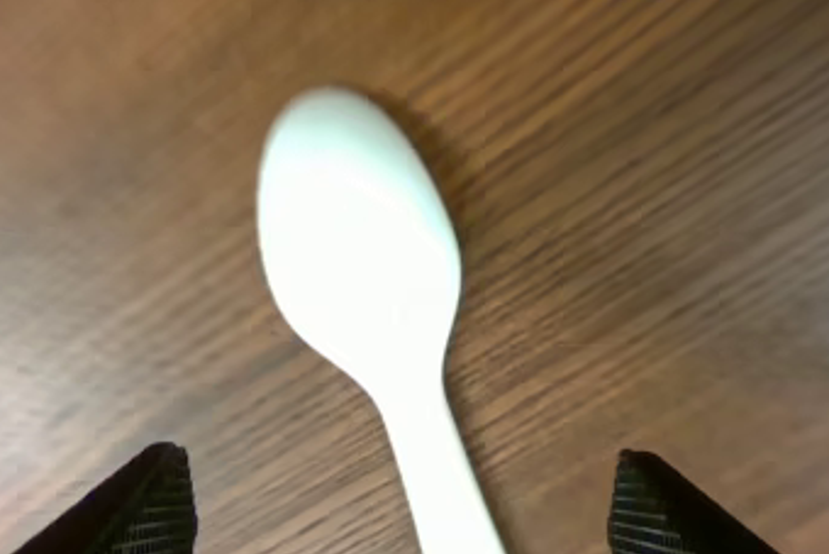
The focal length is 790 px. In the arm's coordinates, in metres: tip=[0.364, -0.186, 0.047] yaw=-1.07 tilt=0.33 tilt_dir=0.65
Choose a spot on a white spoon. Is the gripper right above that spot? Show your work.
White spoon: at (369, 286)
Where the gripper would land: (414, 357)
Offset right in the picture ≈ -0.008 m
Offset up in the picture ≈ 0.014 m
Picture right, in the arm's axes = (cos(yaw), sin(yaw)) = (cos(-1.07), sin(-1.07)) = (0.480, -0.877)
Picture up, in the arm's axes = (-sin(yaw), cos(yaw)) = (0.877, 0.480)
Move = offset right * picture right + offset up * picture up = -0.008 * (0.480, -0.877) + 0.014 * (0.877, 0.480) = (0.008, 0.014) m
Target = tip + move = (0.364, -0.186) + (0.008, 0.014) = (0.372, -0.172) m
Length of the move = sqrt(0.008^2 + 0.014^2) = 0.016 m
Lined up (within 0.02 m)? 0.016 < 0.02, so yes
